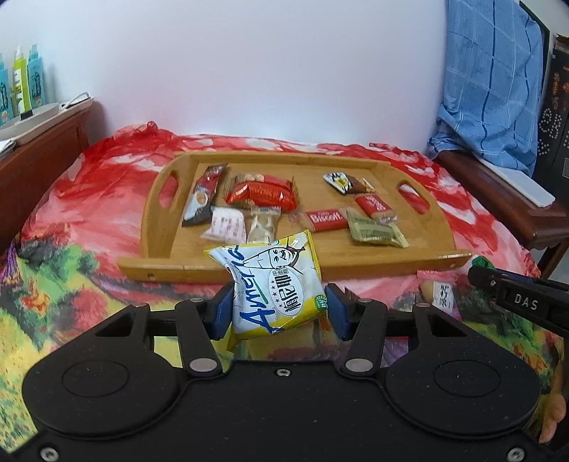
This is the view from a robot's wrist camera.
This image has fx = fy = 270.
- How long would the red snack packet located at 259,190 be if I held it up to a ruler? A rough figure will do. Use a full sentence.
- Measured end to end, the red snack packet located at 259,190 is approximately 79 mm.
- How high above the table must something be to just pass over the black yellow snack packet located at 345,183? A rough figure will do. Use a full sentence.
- Measured up from the table, the highest point of the black yellow snack packet located at 345,183 is at 34 mm.
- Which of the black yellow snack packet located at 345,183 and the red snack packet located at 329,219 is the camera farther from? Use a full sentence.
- Depth comparison of the black yellow snack packet located at 345,183 and the red snack packet located at 329,219: the farther is the black yellow snack packet.
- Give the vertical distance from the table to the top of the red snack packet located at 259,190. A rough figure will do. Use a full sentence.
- Measured up from the table, the highest point of the red snack packet located at 259,190 is at 52 mm.
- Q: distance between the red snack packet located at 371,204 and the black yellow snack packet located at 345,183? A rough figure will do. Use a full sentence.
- The red snack packet located at 371,204 and the black yellow snack packet located at 345,183 sit about 49 mm from each other.
